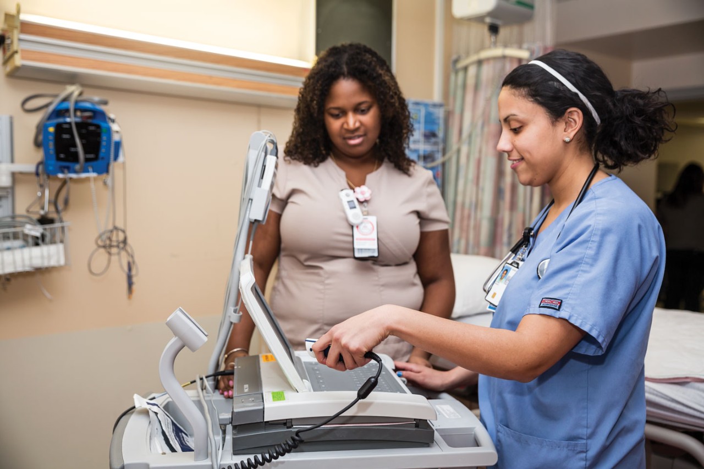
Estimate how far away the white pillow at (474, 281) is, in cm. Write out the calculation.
Edges: (475, 255), (475, 315)
Actual size ≈ 25.4 cm
Apparent size = 315 - 255 = 60 px
Focal length ≈ 570 px
Distance from the camera = focal length · actual size / apparent size = 570 · 25.4 / 60 = 241.3 cm
